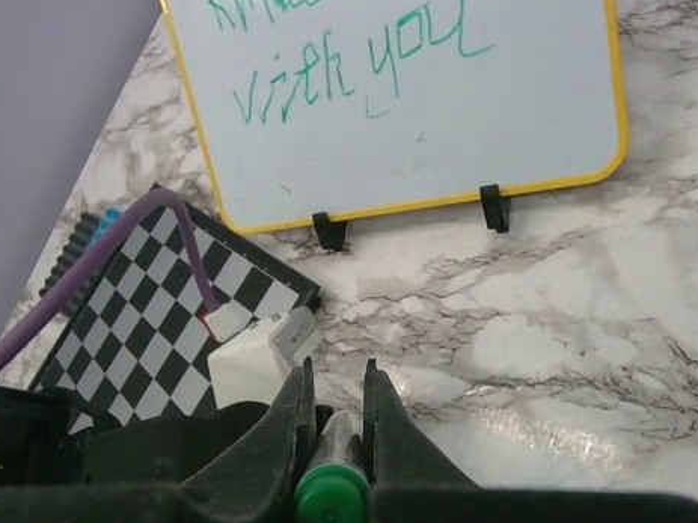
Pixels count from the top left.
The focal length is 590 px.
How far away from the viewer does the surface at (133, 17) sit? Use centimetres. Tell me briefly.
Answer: Estimated at 94 cm.
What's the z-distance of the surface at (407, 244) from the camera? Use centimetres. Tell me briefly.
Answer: 48 cm.
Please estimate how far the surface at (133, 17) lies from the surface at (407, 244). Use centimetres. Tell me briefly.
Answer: They're about 69 cm apart.
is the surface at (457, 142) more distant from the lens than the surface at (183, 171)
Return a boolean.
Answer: False
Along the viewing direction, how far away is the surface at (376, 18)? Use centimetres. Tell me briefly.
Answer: It's about 43 cm away.
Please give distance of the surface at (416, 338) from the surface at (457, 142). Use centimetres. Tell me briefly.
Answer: roughly 14 cm
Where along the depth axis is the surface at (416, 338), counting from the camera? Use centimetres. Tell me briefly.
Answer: The depth is 44 cm.
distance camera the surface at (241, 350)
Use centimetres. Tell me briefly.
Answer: It's 33 cm away.
